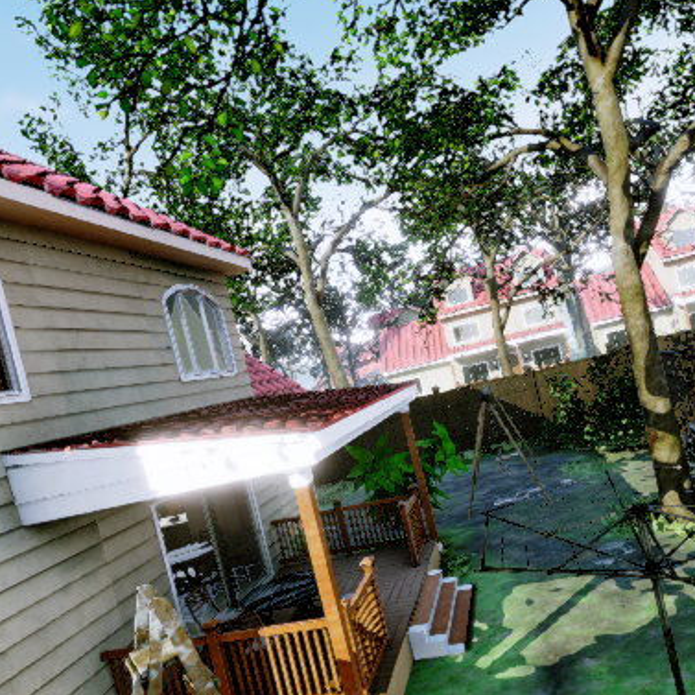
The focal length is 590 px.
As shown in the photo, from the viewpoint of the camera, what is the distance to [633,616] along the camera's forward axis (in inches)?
259

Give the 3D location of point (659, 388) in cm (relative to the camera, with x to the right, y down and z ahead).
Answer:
(499, 67, 911)

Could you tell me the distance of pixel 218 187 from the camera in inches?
344

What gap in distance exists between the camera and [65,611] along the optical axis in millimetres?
6044

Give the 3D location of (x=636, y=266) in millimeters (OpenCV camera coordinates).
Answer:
(4585, -1248, 9160)

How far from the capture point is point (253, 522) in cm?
1038

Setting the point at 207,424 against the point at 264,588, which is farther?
the point at 264,588

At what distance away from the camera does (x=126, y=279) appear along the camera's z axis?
8.65m

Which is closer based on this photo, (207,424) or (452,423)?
(207,424)

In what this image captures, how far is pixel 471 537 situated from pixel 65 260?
8254mm

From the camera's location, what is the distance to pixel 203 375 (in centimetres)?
1003

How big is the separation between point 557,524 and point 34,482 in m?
8.57

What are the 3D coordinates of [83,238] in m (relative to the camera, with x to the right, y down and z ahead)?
(-3.38, -1.37, 7.97)

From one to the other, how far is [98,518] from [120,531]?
397mm

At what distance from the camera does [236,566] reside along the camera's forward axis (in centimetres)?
1168

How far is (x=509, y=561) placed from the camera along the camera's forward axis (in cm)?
928

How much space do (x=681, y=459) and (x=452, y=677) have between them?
537 cm

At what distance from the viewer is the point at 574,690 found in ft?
18.0

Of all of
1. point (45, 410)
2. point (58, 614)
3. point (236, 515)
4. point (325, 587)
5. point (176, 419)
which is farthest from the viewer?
point (236, 515)

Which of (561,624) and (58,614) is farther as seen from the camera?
(561,624)

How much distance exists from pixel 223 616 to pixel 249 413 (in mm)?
2694

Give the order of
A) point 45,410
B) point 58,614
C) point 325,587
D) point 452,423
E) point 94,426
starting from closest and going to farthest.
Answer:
point 325,587
point 58,614
point 45,410
point 94,426
point 452,423

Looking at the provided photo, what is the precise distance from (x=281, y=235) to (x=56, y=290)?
4364cm
